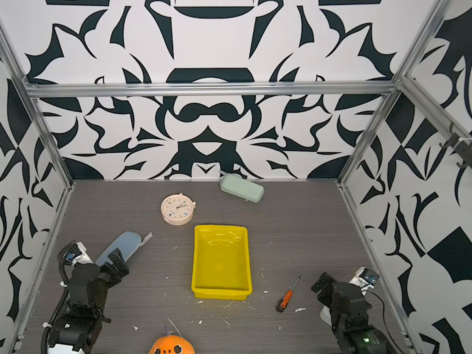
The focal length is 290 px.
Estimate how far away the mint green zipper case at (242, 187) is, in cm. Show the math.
Edges: (220, 178), (263, 196)
Real span: about 19.4 cm
Span in the image = sqrt((263 - 220)^2 + (196 - 178)^2) = 47 px
Depth = focal length * real span / span in the image = 290 * 19.4 / 47 = 119.7 cm
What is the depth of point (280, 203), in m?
1.184
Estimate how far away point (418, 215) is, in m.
0.867
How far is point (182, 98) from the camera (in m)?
1.007
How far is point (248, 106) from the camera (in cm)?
101.9
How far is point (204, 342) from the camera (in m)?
0.830
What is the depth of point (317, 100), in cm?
100.7
